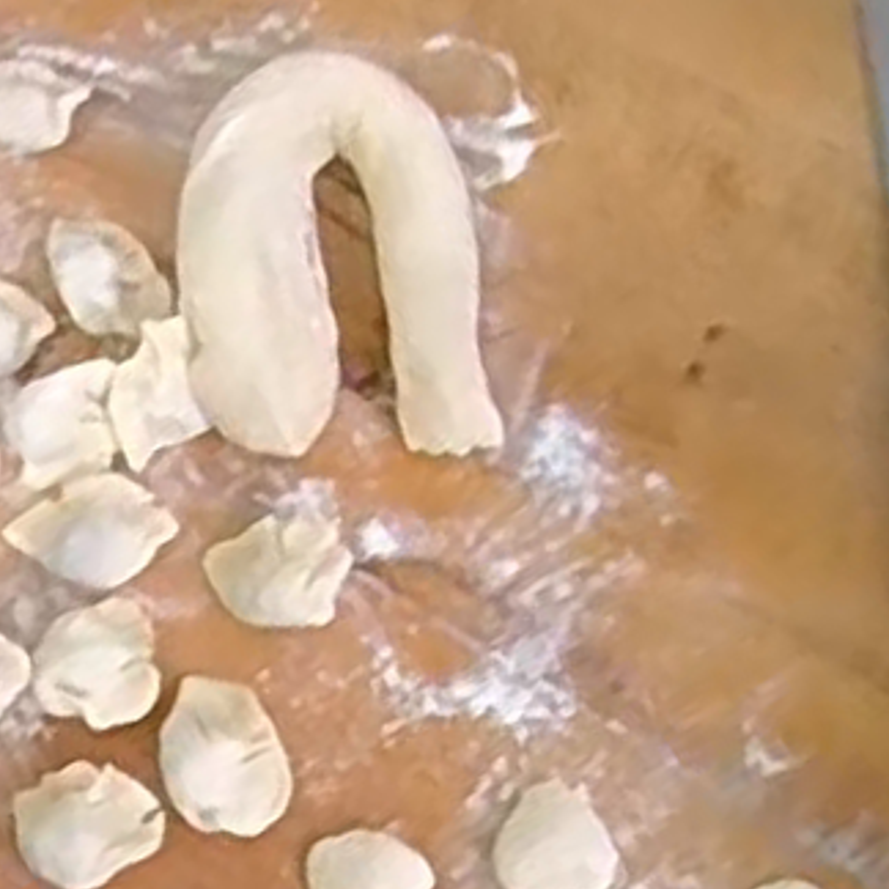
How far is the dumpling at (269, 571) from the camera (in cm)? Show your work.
Opposite edges: (202, 564), (353, 563)
Real span ≈ 4.8 cm
Span in pixels = √((353 − 202)² + (564 − 563)²) = 151 px
Focal length ≈ 1750 px
Depth = focal length × real span / span in pixels = 1750 × 4.8 / 151 = 55.6 cm
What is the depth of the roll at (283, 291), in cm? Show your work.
Opposite edges: (301, 50), (301, 457)
Real span ≈ 13.5 cm
Span in pixels = 457 − 50 = 407 px
Depth = focal length × real span / span in pixels = 1750 × 13.5 / 407 = 58.0 cm
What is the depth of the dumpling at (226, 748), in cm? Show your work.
Opposite edges: (223, 680), (223, 837)
Real span ≈ 4.8 cm
Span in pixels = 837 − 680 = 157 px
Depth = focal length × real span / span in pixels = 1750 × 4.8 / 157 = 53.5 cm
